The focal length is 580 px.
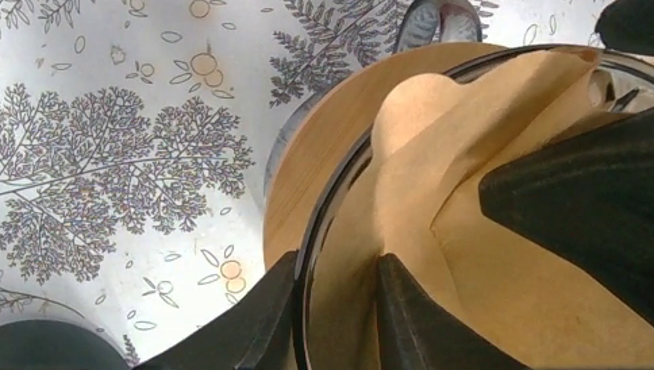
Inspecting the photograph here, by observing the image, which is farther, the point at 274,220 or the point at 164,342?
the point at 164,342

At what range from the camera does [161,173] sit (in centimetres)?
26.7

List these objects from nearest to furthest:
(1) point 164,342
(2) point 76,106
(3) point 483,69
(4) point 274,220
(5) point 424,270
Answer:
1. (3) point 483,69
2. (5) point 424,270
3. (4) point 274,220
4. (2) point 76,106
5. (1) point 164,342

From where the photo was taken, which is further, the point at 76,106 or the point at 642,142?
the point at 76,106

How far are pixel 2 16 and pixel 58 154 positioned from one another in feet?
0.201

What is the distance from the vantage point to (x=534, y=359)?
0.520 ft

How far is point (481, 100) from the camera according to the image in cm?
11.4

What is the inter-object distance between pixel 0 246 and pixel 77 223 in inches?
1.36

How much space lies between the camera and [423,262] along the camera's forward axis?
0.475ft

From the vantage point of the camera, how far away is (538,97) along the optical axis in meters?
0.118

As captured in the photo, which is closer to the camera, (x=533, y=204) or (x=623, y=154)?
(x=623, y=154)

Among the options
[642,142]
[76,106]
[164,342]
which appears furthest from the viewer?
[164,342]

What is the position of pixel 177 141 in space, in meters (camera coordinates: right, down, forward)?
(-0.067, -0.020, 0.266)

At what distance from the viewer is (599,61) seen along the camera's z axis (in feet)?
0.380

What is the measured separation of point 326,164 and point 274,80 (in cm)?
11.0

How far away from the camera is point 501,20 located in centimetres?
27.7

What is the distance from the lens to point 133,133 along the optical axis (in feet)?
0.862

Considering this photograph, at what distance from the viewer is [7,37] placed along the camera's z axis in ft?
0.820

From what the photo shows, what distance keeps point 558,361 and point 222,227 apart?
16.5 centimetres

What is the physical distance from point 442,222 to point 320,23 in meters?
0.152

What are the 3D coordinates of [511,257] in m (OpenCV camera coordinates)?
(0.049, 0.019, 0.152)

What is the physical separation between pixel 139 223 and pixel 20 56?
8.7 cm

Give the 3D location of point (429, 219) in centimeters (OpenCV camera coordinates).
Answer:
(2.5, 0.8, 14.1)
